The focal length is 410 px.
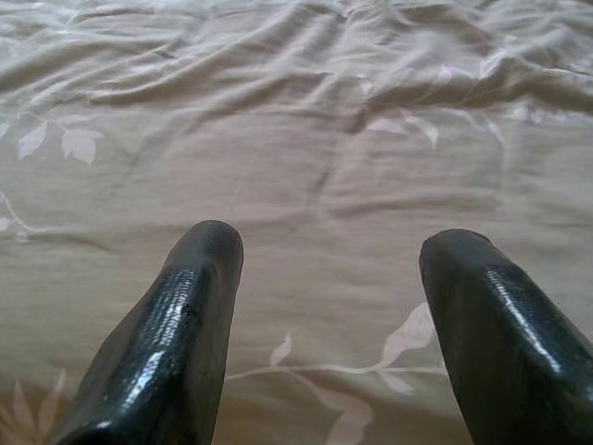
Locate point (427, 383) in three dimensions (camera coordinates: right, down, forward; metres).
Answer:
(0.080, 0.099, 0.243)

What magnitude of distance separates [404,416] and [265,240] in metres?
0.146

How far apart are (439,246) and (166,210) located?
251 mm

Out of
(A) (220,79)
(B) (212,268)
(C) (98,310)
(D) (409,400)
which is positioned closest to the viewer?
(B) (212,268)

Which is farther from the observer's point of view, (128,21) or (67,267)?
(128,21)

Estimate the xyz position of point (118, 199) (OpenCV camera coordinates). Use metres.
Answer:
(-0.137, -0.018, 0.313)

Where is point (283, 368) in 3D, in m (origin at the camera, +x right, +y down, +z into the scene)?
(-0.008, 0.092, 0.252)

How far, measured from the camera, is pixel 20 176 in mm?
326

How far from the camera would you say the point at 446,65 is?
375 millimetres

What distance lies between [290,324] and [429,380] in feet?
0.303

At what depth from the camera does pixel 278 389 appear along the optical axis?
0.249 m

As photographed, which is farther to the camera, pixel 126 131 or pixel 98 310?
pixel 126 131

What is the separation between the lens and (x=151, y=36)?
41.1 centimetres

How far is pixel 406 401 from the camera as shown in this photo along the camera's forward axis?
9.50 inches

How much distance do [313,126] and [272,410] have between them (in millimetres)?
224

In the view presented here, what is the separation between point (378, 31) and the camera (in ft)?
1.342

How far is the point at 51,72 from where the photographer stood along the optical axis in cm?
38.5

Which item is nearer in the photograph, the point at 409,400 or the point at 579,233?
the point at 409,400

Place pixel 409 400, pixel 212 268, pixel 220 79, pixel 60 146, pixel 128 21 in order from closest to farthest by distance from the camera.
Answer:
1. pixel 212 268
2. pixel 409 400
3. pixel 60 146
4. pixel 220 79
5. pixel 128 21

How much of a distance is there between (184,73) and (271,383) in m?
0.287

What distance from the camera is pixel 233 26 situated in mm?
417

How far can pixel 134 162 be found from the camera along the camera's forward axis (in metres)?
0.331

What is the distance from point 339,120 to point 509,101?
155 millimetres
